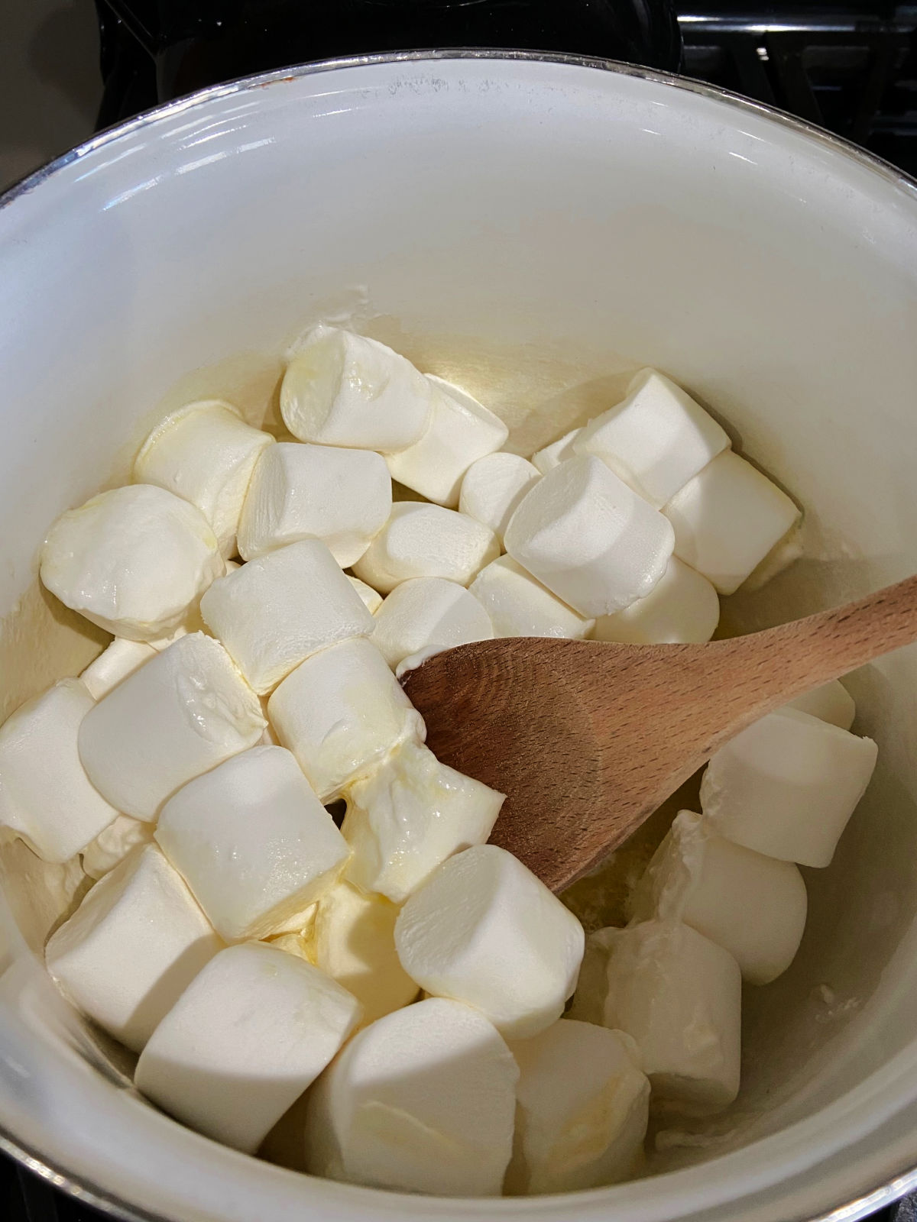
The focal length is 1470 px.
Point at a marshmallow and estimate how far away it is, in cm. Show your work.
Position in the image: (244, 1042)
Edge pixels: (166, 1111), (323, 974)
Apparent size = √((323 - 166)² + (1111 - 974)²) = 208 px
Actual size ≈ 3.2 cm
Distance from the camera = focal length × actual size / apparent size = 1470 × 3.2 / 208 = 22.6 cm
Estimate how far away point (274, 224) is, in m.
0.267
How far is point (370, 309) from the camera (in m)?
0.294
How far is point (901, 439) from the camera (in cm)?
25.8
